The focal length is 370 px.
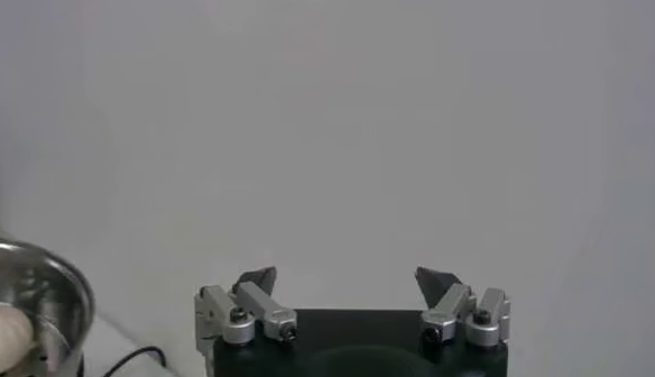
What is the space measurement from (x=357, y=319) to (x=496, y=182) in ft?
0.809

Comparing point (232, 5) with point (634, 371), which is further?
point (232, 5)

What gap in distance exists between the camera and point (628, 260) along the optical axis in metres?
0.304

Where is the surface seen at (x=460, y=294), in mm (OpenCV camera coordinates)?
(62, 49, 169)

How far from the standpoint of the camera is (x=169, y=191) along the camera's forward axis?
1.817 ft

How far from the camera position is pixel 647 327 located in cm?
30.1

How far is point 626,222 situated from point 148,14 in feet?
2.121

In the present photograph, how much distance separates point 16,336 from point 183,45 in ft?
1.297

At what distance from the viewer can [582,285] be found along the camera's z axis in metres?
0.319

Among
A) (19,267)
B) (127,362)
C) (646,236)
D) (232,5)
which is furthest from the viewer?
(127,362)

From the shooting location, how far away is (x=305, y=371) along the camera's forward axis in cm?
12.4

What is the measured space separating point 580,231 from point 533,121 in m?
0.105

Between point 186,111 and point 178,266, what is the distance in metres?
0.229

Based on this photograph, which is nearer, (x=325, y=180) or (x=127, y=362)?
(x=325, y=180)

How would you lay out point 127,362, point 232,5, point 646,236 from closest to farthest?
point 646,236 < point 232,5 < point 127,362

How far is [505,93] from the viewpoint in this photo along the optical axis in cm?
34.1

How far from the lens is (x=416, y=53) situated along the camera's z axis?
0.377 metres

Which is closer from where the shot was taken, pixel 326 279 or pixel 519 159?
pixel 519 159

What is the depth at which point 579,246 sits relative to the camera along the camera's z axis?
318 mm

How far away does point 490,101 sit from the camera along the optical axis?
347 millimetres

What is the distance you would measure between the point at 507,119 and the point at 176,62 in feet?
1.468

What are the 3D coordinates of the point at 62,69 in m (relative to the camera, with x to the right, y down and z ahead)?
(-0.478, -0.215, 0.659)

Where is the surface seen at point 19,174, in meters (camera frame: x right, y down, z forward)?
(-0.618, -0.028, 0.735)
